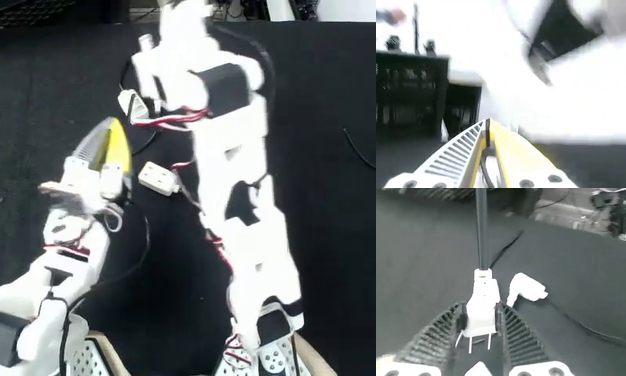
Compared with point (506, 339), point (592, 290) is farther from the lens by 22cm.
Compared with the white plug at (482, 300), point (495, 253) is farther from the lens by 23cm.
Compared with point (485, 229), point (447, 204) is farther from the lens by 29cm.
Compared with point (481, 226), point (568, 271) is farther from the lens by 22cm.
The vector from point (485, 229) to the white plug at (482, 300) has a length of 4cm.
